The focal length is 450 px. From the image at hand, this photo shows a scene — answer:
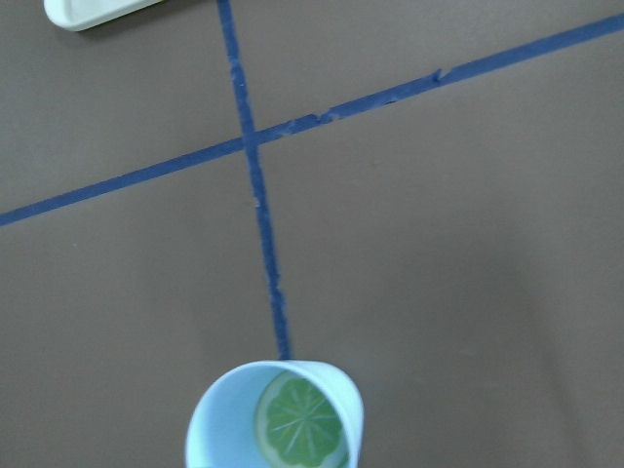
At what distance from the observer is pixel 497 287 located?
25.6cm

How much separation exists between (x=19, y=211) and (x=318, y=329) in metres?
0.262

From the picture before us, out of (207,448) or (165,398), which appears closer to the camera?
(207,448)

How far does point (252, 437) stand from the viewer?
9.99 inches

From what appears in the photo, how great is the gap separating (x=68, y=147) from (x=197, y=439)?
25.6 centimetres

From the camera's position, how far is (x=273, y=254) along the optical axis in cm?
29.6

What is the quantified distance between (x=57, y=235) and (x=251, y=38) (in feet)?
0.684

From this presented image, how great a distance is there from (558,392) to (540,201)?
0.343ft

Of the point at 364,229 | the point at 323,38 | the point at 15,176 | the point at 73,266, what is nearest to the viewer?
the point at 364,229

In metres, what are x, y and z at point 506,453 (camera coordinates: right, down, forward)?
(0.105, 0.120, 0.243)

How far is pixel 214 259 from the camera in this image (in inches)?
12.06

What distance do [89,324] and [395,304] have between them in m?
0.220

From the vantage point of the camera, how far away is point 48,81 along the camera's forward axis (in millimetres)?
370

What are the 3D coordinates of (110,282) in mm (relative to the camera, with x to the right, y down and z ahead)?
(-146, 36, 326)

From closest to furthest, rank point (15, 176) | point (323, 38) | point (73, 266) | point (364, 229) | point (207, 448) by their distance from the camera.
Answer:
point (207, 448), point (364, 229), point (323, 38), point (73, 266), point (15, 176)

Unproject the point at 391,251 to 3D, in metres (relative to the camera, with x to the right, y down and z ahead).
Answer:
(0.048, 0.011, 0.275)

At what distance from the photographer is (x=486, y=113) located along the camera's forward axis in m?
0.272

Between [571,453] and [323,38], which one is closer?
[571,453]

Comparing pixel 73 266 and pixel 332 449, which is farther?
pixel 73 266

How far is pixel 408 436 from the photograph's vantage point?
25.8 centimetres

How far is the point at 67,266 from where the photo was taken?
0.338 metres

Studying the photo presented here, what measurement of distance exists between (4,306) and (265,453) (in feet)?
0.792

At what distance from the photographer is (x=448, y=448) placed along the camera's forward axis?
25.1cm
